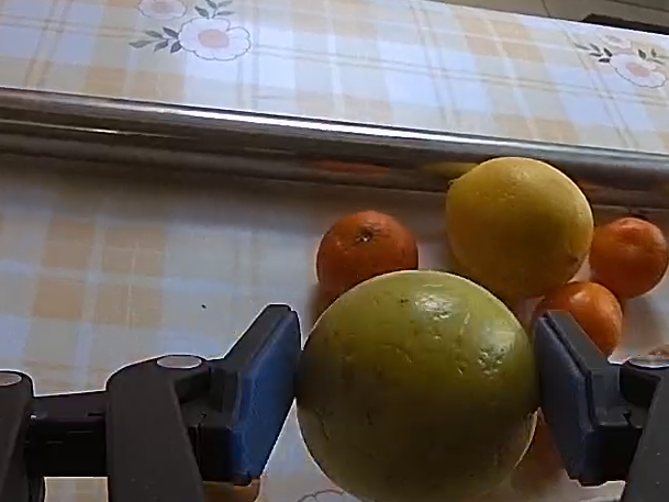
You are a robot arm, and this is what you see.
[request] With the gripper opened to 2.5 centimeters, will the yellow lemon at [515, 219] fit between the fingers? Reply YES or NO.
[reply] NO
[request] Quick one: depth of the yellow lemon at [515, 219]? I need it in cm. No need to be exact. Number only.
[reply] 31
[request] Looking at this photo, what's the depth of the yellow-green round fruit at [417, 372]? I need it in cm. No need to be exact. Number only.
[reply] 13
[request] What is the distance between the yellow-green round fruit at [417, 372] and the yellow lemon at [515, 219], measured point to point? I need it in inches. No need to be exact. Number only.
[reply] 7
